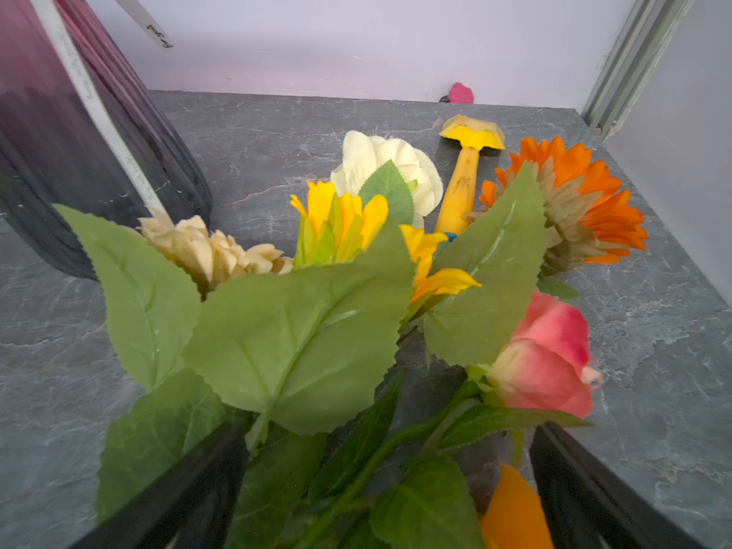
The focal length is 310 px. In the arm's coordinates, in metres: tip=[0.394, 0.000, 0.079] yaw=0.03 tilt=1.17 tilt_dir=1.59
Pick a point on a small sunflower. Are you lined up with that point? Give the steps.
Small sunflower: pixel (595, 231)
Spot straight below the gripper: (382, 478)
Error right in the image ≈ 0.112 m
Error up in the image ≈ 0.099 m
Image right, in the arm's axes = (cos(yaw), sin(yaw)) = (cos(0.03), sin(0.03)) = (1.000, 0.030)
Image up, in the arm's axes = (-sin(yaw), cos(yaw)) = (-0.030, 1.000)
Move = error right × image right + error up × image up = 0.112 × (1.000, 0.030) + 0.099 × (-0.030, 1.000) = (0.109, 0.102) m
New position = tip + move = (0.394, 0.000) + (0.109, 0.102) = (0.503, 0.102) m
Distance to move = √(0.109² + 0.102²) = 0.149 m
Lined up (within 0.02 m)? 0.149 ≥ 0.02, so no
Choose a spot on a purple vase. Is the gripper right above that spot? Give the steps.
Purple vase: pixel (22, 136)
Spot straight below the gripper: (382, 478)
Error right in the image ≈ -0.167 m
Error up in the image ≈ 0.107 m
Image right, in the arm's axes = (cos(yaw), sin(yaw)) = (cos(0.03), sin(0.03)) = (1.000, 0.030)
Image up, in the arm's axes = (-sin(yaw), cos(yaw)) = (-0.030, 1.000)
Move = error right × image right + error up × image up = -0.167 × (1.000, 0.030) + 0.107 × (-0.030, 1.000) = (-0.170, 0.102) m
New position = tip + move = (0.394, 0.000) + (-0.170, 0.102) = (0.224, 0.102) m
Distance to move = √((-0.170)² + 0.102²) = 0.198 m
Lined up (within 0.02 m)? 0.198 ≥ 0.02, so no
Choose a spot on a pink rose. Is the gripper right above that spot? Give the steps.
Pink rose: pixel (540, 376)
Spot straight below the gripper: (382, 478)
Error right in the image ≈ 0.060 m
Error up in the image ≈ 0.025 m
Image right, in the arm's axes = (cos(yaw), sin(yaw)) = (cos(0.03), sin(0.03)) = (1.000, 0.030)
Image up, in the arm's axes = (-sin(yaw), cos(yaw)) = (-0.030, 1.000)
Move = error right × image right + error up × image up = 0.060 × (1.000, 0.030) + 0.025 × (-0.030, 1.000) = (0.059, 0.027) m
New position = tip + move = (0.394, 0.000) + (0.059, 0.027) = (0.453, 0.027) m
Distance to move = √(0.059² + 0.027²) = 0.065 m
Lined up (within 0.02 m)? 0.065 ≥ 0.02, so no
